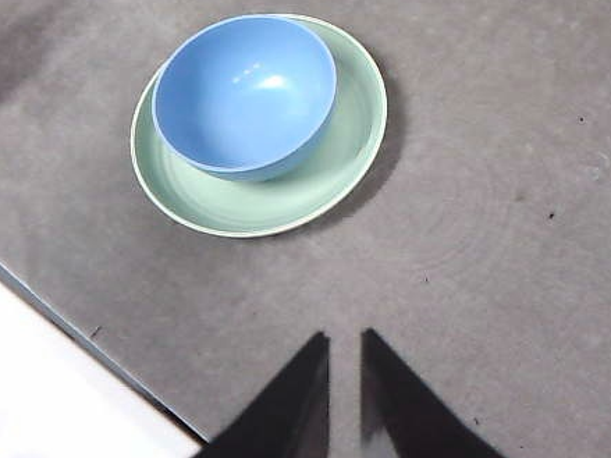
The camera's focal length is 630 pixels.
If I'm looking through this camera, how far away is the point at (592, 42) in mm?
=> about 470 mm
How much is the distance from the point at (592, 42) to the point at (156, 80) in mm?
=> about 340 mm
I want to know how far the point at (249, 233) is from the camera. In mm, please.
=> about 440 mm
